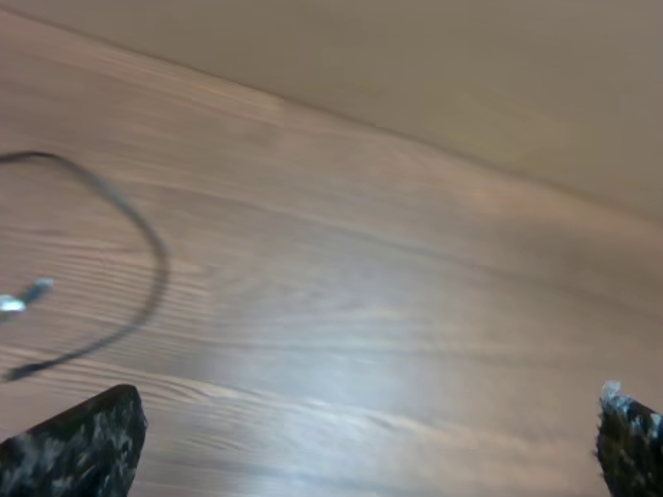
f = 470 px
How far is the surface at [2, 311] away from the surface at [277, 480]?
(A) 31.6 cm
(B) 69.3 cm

A

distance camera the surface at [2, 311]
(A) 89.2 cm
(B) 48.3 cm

B

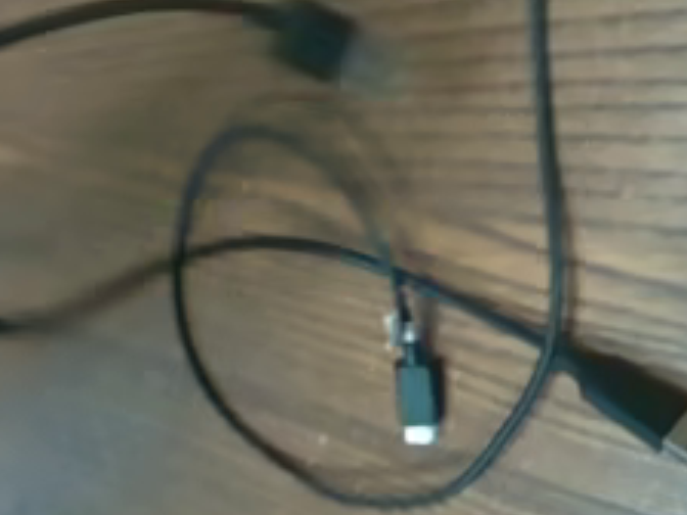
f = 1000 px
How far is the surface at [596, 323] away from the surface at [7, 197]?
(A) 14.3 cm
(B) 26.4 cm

B

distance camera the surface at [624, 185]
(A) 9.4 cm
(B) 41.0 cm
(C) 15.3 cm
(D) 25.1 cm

D

